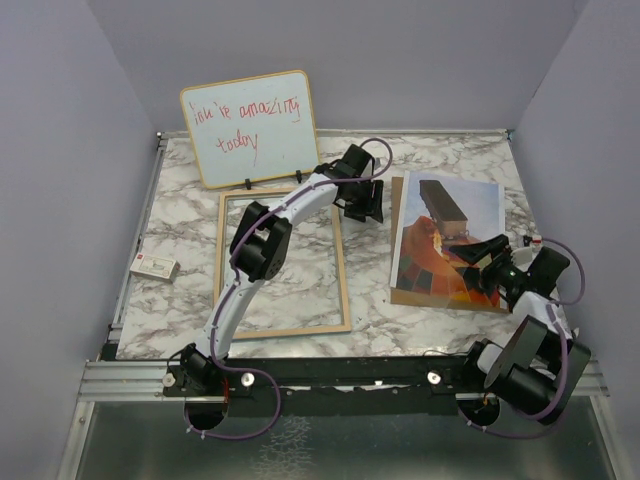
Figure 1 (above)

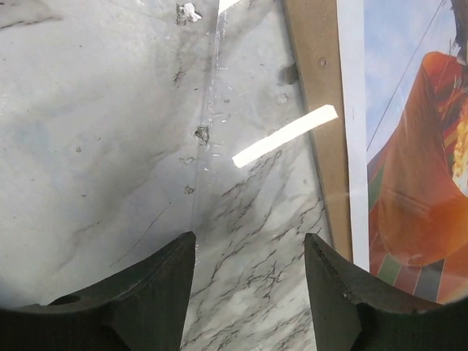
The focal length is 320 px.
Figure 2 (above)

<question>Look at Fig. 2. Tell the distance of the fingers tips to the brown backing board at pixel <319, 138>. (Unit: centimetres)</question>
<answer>6.4 cm.</answer>
